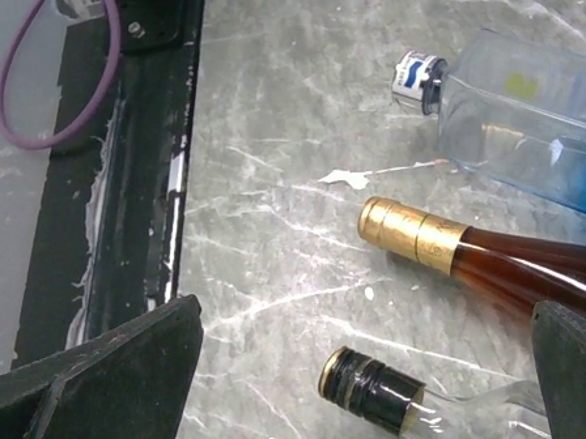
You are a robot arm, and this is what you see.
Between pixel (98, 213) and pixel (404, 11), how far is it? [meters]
~0.274 m.
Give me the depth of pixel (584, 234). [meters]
~0.314 m.
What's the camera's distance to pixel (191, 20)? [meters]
~0.499 m.
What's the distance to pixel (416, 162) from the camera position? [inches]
~14.7 in.
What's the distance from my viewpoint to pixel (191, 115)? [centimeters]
~46.2 cm.
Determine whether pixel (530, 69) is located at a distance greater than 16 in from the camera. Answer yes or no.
No.
